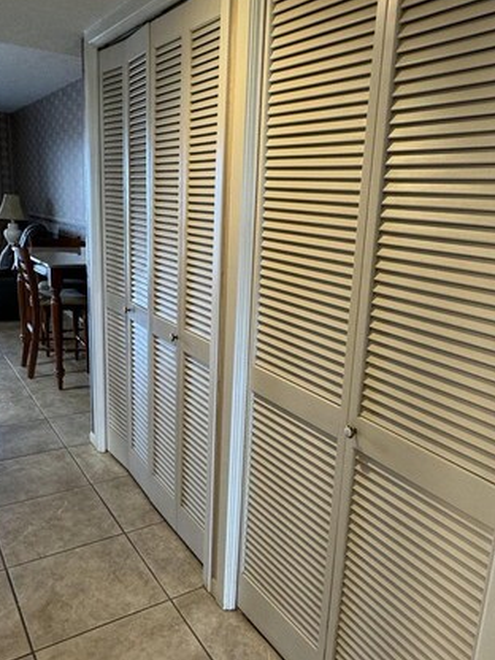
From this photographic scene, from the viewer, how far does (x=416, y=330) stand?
121 centimetres

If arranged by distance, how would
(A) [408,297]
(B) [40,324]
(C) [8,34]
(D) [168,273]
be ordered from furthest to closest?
(B) [40,324] → (C) [8,34] → (D) [168,273] → (A) [408,297]

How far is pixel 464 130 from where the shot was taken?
1.07m

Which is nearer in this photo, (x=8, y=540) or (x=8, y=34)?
(x=8, y=540)

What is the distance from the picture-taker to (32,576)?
6.96 ft

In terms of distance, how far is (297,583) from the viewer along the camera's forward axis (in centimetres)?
165

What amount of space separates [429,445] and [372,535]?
0.33 metres

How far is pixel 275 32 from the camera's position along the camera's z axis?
1.55 metres

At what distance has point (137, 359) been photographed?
263cm

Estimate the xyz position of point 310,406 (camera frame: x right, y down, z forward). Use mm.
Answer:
(179, 220, 1540)

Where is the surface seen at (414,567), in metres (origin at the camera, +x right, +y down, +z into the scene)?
(0.39, 0.55, 1.25)

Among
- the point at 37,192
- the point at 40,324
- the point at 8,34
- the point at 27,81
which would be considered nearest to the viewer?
the point at 8,34

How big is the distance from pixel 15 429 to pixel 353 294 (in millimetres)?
2711

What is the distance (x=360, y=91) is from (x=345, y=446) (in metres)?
0.87

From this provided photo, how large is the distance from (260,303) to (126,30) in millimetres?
1473

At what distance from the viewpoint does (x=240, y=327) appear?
1762 millimetres

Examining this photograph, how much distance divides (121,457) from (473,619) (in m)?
2.18

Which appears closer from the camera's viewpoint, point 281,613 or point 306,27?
point 306,27

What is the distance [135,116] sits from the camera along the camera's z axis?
93.4 inches

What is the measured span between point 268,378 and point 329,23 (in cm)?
97

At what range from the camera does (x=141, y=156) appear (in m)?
2.36

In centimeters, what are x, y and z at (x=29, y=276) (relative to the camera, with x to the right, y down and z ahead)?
(-161, -38, 416)

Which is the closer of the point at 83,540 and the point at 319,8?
the point at 319,8
